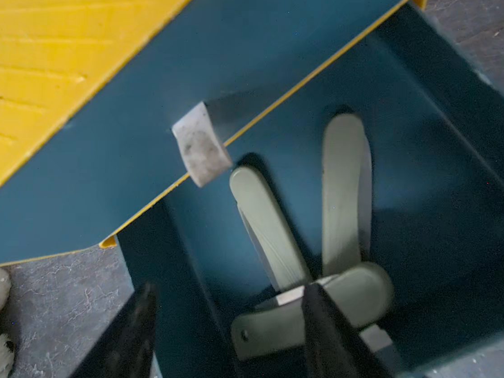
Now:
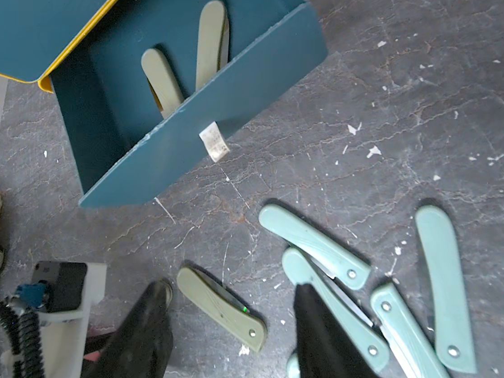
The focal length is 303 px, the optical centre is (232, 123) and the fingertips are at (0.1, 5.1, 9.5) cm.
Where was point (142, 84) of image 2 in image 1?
[230, 210]
